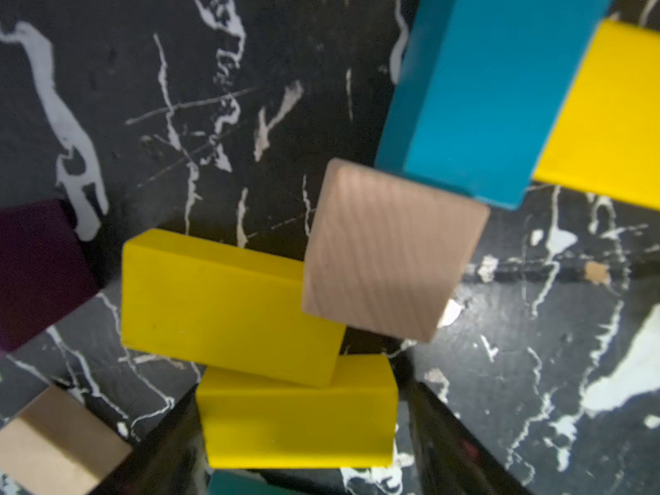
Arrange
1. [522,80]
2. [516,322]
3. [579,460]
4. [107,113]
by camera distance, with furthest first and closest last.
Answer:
[579,460]
[516,322]
[107,113]
[522,80]

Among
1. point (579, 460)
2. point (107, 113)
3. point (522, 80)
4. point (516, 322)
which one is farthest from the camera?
point (579, 460)

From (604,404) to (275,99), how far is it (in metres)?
0.15

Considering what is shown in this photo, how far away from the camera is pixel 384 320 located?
58 mm

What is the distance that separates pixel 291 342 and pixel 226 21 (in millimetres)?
77

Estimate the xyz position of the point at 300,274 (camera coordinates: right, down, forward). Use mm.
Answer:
(-8, 7, 75)

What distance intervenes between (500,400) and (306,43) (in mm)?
124

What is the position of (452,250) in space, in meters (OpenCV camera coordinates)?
(0.023, 0.000, 0.054)

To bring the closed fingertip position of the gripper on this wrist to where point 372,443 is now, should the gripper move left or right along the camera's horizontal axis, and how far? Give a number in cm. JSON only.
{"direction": "right", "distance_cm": 1.9}

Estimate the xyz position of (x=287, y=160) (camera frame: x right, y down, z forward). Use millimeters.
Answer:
(-12, -22, 75)

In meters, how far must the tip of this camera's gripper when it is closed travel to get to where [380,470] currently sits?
0.05

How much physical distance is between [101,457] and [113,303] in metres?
0.06

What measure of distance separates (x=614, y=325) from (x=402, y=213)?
0.309ft

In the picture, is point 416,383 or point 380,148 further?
point 416,383

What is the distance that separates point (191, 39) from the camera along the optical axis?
0.07m

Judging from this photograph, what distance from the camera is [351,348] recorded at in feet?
0.31

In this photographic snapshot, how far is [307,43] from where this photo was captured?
6.7 cm

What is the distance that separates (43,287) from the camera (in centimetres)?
6.6

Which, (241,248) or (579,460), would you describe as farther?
(579,460)

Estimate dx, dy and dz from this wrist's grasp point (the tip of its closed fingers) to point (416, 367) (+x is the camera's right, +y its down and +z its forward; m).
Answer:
(0.036, -0.010, 0.002)

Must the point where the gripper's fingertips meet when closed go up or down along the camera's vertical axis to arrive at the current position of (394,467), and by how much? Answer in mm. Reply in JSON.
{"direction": "down", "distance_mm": 33}

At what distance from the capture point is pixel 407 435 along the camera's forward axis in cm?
10.8

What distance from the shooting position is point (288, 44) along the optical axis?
0.07 m

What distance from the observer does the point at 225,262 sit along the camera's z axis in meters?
0.07

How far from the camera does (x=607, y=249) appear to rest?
8.7cm

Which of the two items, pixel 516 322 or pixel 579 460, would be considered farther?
pixel 579 460

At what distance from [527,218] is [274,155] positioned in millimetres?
73
